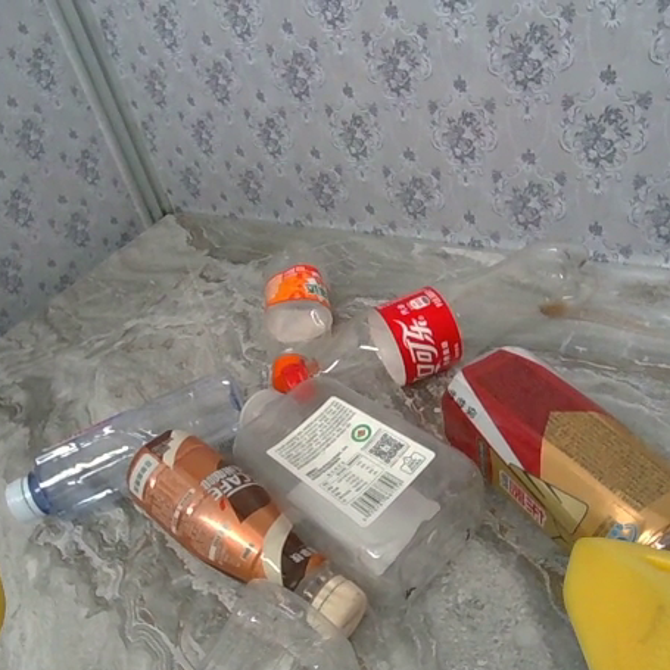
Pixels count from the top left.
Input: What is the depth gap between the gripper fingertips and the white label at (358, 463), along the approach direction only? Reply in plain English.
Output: 8.1 in more.
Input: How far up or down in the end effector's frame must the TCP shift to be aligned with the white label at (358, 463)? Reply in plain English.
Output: Go 5.0 in down.
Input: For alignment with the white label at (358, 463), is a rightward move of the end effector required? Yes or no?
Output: Yes
